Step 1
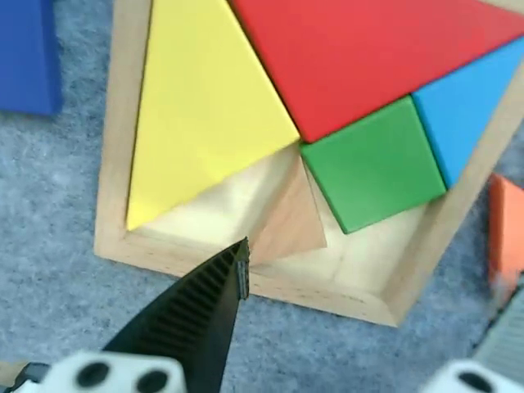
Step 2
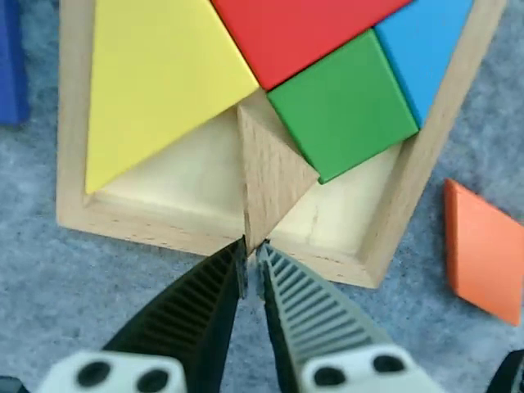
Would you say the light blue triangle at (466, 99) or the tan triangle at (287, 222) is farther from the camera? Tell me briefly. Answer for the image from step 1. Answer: Farther: the tan triangle
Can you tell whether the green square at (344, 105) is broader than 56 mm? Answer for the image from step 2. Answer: nope
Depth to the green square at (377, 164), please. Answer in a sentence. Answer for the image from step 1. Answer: I'd say 117 mm.
